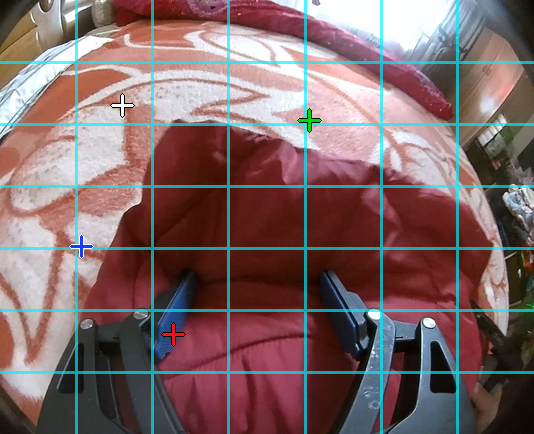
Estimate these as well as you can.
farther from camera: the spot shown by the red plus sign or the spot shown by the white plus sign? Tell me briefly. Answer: I'd go with the spot shown by the white plus sign.
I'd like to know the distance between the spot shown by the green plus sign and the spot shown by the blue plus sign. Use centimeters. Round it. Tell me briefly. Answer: 33 cm or so.
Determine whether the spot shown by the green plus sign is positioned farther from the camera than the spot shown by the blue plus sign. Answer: Yes
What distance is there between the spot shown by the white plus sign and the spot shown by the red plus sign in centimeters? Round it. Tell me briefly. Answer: 30 cm
